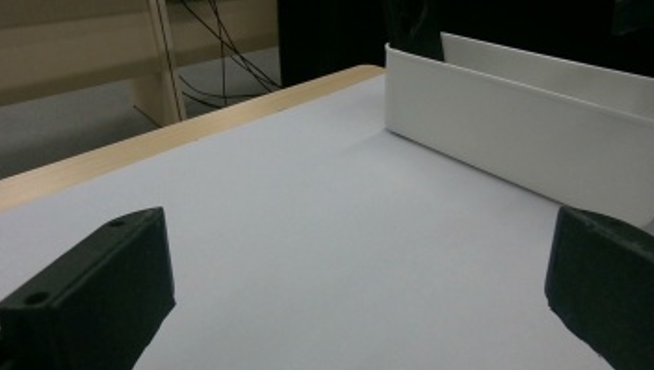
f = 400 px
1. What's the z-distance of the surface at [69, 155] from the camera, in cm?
roughly 174.2 cm
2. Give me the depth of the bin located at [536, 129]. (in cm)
roughly 33.5 cm
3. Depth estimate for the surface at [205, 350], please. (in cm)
roughly 23.1 cm
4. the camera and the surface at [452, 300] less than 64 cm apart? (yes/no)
yes
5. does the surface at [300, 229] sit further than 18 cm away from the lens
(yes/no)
yes
